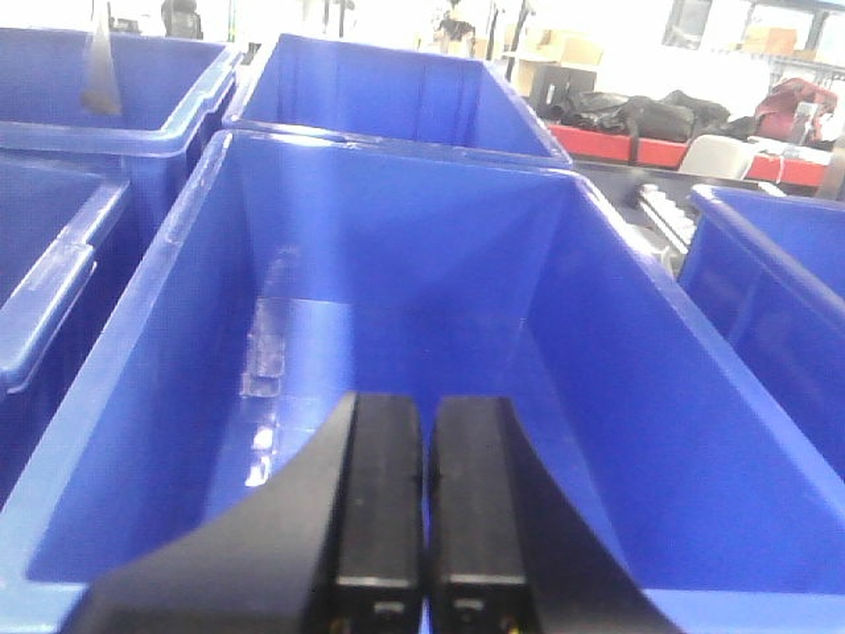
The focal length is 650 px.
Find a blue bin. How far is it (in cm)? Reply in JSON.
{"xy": [367, 270], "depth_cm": 65.4}
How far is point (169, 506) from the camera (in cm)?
40.3
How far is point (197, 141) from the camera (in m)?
0.557
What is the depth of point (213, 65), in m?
0.678
